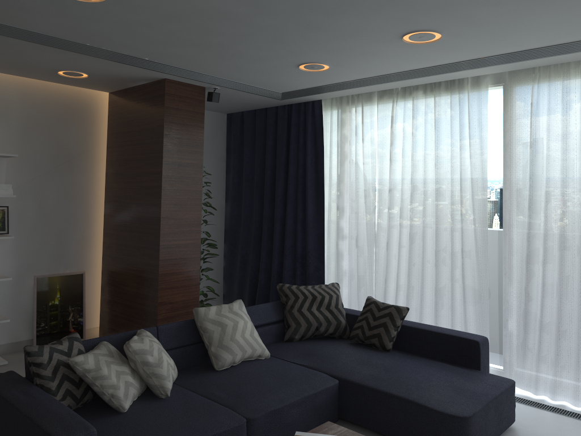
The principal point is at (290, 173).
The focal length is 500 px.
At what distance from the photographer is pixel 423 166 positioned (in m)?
4.65

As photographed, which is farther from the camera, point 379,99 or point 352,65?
point 379,99

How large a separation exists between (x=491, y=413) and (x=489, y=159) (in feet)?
6.92

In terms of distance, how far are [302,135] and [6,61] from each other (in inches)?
114

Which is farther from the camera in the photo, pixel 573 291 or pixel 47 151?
pixel 47 151

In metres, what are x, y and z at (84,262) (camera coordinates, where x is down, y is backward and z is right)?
(0.92, -5.16, -2.12)

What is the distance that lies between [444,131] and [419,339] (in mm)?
1835

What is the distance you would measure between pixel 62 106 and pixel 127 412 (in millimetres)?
3363

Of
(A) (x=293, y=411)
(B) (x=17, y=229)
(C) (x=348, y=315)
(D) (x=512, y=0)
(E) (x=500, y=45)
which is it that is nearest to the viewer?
(D) (x=512, y=0)

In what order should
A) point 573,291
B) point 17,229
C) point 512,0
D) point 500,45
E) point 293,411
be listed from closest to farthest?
1. point 512,0
2. point 293,411
3. point 500,45
4. point 573,291
5. point 17,229

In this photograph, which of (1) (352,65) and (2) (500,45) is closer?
(2) (500,45)

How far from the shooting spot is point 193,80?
15.1 feet

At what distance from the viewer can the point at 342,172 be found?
526 centimetres

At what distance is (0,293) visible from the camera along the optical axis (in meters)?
4.57

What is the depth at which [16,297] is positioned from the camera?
467 cm

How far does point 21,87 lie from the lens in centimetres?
474

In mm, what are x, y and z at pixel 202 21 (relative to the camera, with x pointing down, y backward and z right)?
(-927, -3070, -537)

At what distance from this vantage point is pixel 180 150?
4.66m

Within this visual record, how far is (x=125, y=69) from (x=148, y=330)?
2.20m

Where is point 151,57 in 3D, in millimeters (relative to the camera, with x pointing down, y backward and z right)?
(-897, -3891, -1081)

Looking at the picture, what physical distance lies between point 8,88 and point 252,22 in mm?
2866

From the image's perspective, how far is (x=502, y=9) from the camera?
2.77 metres

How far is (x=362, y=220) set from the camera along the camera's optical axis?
5085 millimetres
